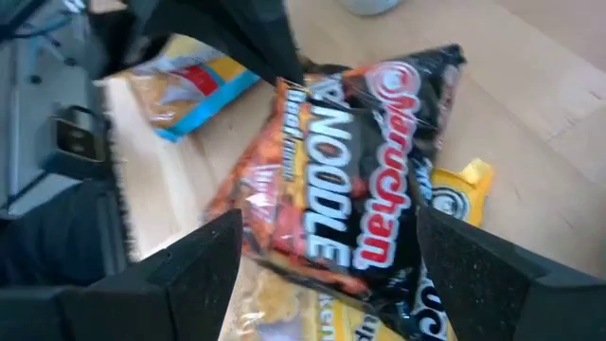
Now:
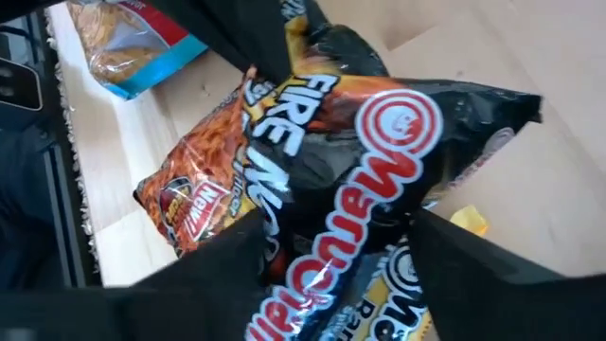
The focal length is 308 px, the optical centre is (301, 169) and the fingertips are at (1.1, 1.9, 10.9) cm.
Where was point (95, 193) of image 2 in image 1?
[142, 226]
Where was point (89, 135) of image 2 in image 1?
[138, 179]
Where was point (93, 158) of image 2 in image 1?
[140, 198]
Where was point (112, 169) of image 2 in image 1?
[156, 206]
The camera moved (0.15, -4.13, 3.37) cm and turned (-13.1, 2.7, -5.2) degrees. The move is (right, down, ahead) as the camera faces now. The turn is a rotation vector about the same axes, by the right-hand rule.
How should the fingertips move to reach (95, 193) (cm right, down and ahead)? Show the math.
Same point in image 1: (142, 226)
Lens distortion: small
With the camera's turn undone = (142, 226) rotated by (13.1, -2.7, 5.2) degrees = (124, 140)
Disparity in y = 140 - 193 = -53 px
Pixels from centre = 140 - 169 = -29 px
Depth = (focal length * move down - pixels from centre * move ahead) / disparity = (308 * (-4.13) - (-29) * 3.37) / (-53) = (-1272.04 - (-97.73)) / (-53) = -1174.31 / (-53) = 22.2 cm
Right of the camera: about -15.1 cm
Down from the camera: about 1.8 cm
From the fingertips = (right, down, depth) - fingertips = (-15.1, 1.8, 22.2) - (1.1, 1.9, 10.9) = (-16.2, -0.1, 11.3) cm
Would the fingertips close on that exact spot? no
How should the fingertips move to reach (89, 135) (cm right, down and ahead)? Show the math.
Same point in image 1: (138, 179)
Lens distortion: small
With the camera's turn undone = (138, 179) rotated by (13.1, -2.7, 5.2) degrees = (118, 91)
Disparity in y = 91 - 135 = -44 px
Pixels from centre = 91 - 169 = -78 px
Depth = (focal length * move down - pixels from centre * move ahead) / disparity = (308 * (-4.13) - (-78) * 3.37) / (-44) = (-1272.04 - (-262.86)) / (-44) = -1009.18 / (-44) = 22.9 cm
Right of the camera: about -15.9 cm
Down from the camera: about -2.5 cm
From the fingertips = (right, down, depth) - fingertips = (-15.9, -2.5, 22.9) - (1.1, 1.9, 10.9) = (-17.0, -4.4, 12.0) cm
Would the fingertips close on that exact spot? no
